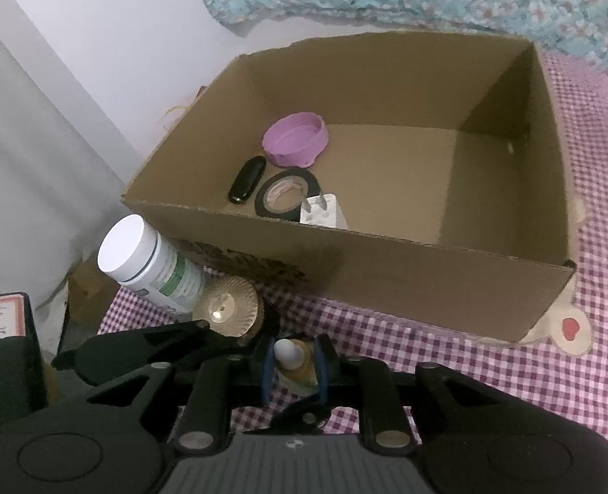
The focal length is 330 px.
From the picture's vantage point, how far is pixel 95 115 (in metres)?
0.712

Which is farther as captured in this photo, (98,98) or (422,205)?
(98,98)

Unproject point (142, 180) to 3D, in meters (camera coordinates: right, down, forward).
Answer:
(-0.136, -0.058, 0.259)

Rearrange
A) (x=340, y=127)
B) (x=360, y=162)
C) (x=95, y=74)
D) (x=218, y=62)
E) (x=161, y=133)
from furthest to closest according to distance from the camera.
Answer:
(x=218, y=62)
(x=161, y=133)
(x=95, y=74)
(x=340, y=127)
(x=360, y=162)

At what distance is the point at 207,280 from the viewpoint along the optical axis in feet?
0.931

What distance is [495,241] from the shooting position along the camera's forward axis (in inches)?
9.05

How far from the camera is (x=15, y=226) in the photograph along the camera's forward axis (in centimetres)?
79.1

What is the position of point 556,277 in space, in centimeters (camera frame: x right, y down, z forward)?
(10.4, 1.1, 11.0)

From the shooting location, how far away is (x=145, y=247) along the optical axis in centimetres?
21.8

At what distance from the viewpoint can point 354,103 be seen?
0.331 metres

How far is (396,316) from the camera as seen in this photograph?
0.227m

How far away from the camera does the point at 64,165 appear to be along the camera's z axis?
34.70 inches

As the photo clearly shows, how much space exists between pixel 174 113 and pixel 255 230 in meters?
0.834

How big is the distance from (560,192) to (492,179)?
143mm

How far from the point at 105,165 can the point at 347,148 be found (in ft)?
3.263

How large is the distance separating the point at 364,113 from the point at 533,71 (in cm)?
18.5

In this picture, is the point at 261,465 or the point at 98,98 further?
the point at 98,98

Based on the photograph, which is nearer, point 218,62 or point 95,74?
point 95,74

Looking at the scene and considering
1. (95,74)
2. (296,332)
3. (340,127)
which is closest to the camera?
(296,332)

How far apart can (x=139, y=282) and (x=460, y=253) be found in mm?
209

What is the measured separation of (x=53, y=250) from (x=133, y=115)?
584mm

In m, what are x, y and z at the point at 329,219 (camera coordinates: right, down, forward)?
(0.018, -0.019, 0.239)

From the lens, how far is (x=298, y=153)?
1.075ft
